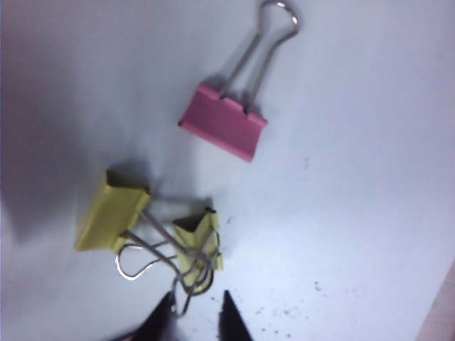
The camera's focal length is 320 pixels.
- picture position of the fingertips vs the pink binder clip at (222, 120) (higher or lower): Lower.
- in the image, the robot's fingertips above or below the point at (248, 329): Above.
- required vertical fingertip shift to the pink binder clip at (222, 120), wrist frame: Up by 0.042m.
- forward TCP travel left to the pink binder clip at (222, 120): 0.033m.
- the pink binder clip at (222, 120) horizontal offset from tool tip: Right by 0.005m.
